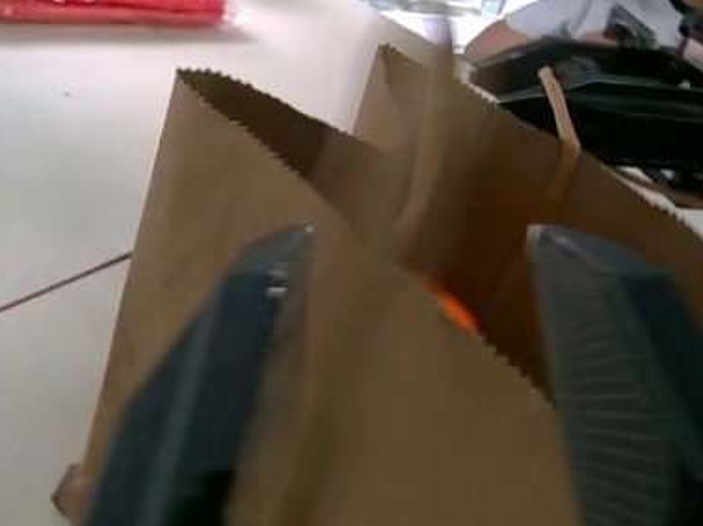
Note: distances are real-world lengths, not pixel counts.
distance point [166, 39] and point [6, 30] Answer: Straight line: 0.112 meters.
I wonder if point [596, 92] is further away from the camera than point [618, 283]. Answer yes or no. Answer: yes
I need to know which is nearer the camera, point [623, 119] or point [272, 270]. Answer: Pretty sure it's point [272, 270].
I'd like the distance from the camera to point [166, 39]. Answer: Roughly 0.516 meters.
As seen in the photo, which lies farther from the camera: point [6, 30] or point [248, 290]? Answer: Point [6, 30] sits farther back.
